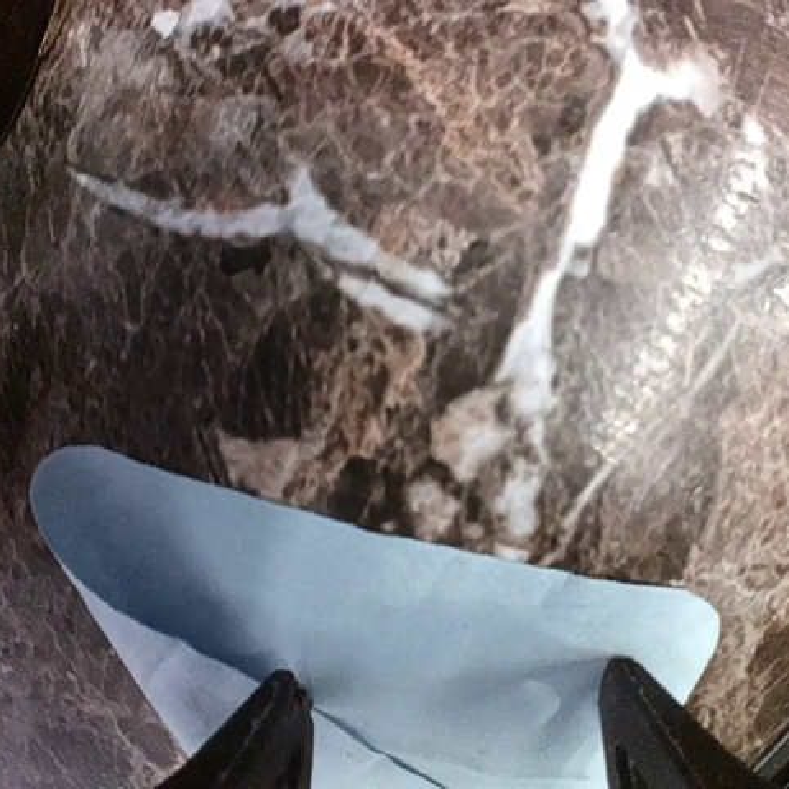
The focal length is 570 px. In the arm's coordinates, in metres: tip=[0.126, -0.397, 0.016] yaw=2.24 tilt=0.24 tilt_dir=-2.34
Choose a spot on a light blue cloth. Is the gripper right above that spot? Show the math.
Light blue cloth: pixel (375, 607)
Where the gripper would land: (458, 687)
Offset right in the picture ~ -0.014 m
Offset up in the picture ~ 0.018 m
Picture right, in the arm's axes = (cos(yaw), sin(yaw)) = (cos(2.24), sin(2.24)) = (-0.620, 0.784)
Picture up, in the arm's axes = (-sin(yaw), cos(yaw)) = (-0.784, -0.620)
Move = offset right * picture right + offset up * picture up = -0.014 * (-0.620, 0.784) + 0.018 * (-0.784, -0.620) = (-0.005, -0.022) m
Target = tip + move = (0.126, -0.397) + (-0.005, -0.022) = (0.121, -0.419) m
Length of the move = sqrt((-0.005)**2 + (-0.022)**2) = 0.023 m
Lined up (within 0.02 m)? 0.023 >= 0.02, so no
